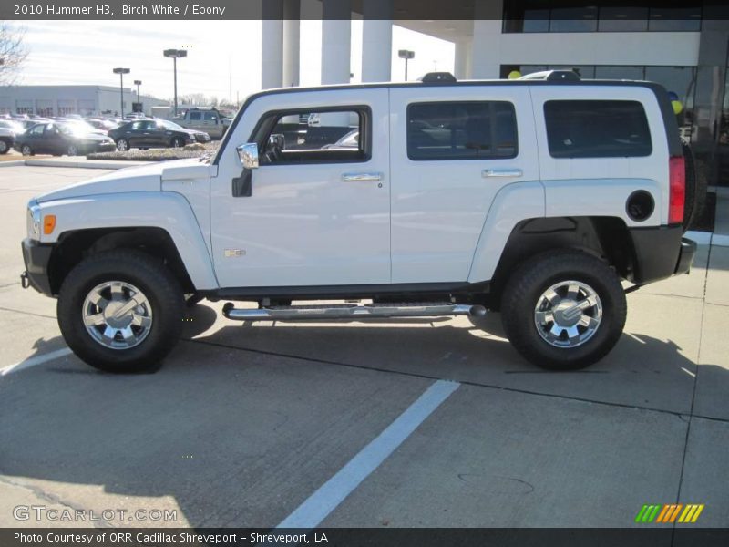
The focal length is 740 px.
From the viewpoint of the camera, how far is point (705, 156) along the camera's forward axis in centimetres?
1814

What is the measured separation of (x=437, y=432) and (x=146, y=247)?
2.80m

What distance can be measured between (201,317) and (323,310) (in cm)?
207

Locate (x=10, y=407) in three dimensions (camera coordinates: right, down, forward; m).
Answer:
(-2.36, 0.90, 4.93)

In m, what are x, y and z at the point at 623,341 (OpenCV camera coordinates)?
(2.27, 0.59, 6.47)

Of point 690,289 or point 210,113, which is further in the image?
point 210,113

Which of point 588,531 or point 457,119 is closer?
point 588,531

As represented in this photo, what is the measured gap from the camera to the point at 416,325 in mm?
6996

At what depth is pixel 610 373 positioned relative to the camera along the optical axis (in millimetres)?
5656

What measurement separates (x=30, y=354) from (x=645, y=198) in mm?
4979

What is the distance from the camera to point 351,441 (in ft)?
14.5

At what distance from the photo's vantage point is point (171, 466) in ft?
13.5

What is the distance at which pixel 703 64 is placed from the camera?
18016 millimetres

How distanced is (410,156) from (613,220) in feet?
5.30

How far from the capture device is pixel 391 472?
4.04m

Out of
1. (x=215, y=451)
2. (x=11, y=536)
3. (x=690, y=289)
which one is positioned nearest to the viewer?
(x=11, y=536)

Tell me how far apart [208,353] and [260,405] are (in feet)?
4.21

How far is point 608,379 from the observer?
5.52m

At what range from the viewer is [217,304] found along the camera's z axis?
25.1ft

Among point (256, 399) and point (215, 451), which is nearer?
point (215, 451)

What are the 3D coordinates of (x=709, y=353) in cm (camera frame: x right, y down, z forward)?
(286, 66, 614)

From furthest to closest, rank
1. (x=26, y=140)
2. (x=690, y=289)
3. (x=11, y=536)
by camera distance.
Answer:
(x=26, y=140)
(x=690, y=289)
(x=11, y=536)

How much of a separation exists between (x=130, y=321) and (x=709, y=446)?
13.3ft
